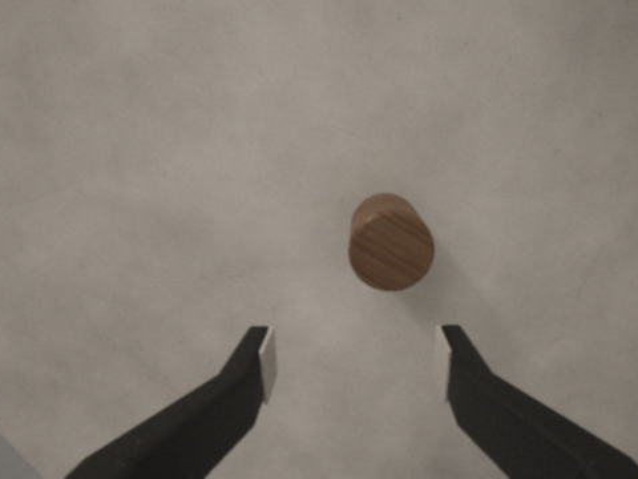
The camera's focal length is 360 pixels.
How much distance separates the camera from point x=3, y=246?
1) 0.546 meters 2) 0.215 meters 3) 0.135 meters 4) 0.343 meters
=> 2
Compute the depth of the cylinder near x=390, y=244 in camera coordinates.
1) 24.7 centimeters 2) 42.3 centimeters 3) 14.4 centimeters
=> 3
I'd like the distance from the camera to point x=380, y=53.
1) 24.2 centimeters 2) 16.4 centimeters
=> 2
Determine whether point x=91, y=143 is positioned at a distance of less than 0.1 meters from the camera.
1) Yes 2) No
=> 2
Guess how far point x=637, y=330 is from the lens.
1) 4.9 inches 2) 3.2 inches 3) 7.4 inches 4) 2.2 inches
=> 3
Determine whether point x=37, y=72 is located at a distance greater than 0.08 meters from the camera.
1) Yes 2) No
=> 1
